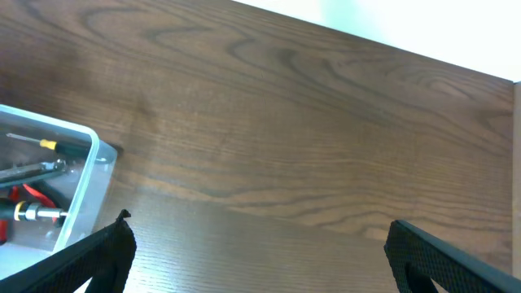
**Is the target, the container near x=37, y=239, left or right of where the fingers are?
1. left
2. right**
1

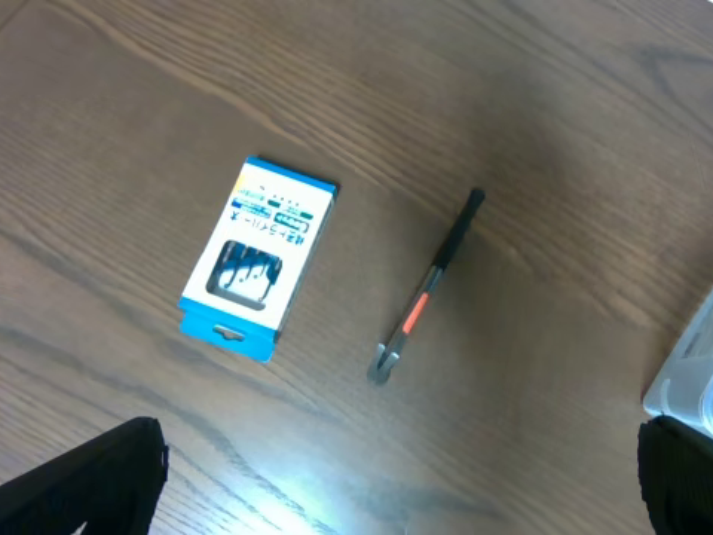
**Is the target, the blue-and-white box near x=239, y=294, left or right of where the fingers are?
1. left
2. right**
1

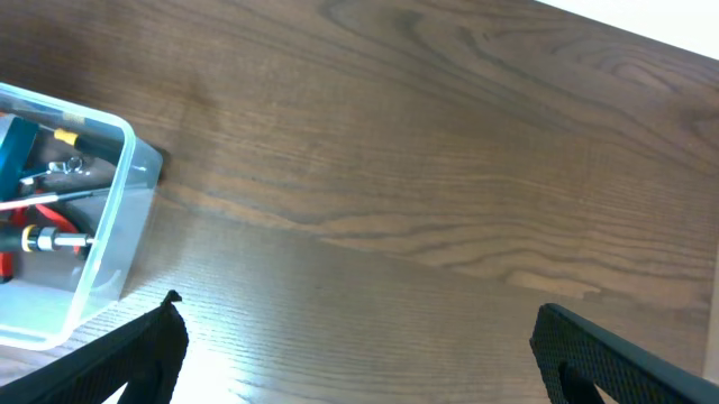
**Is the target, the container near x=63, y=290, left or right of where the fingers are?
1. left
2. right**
1

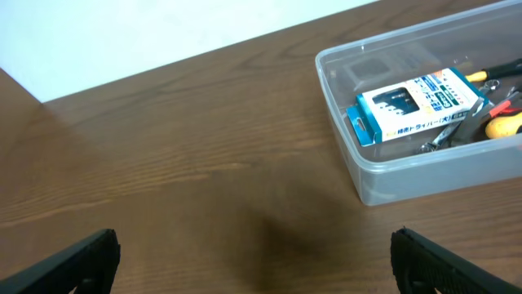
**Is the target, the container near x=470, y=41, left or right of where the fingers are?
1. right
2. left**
1

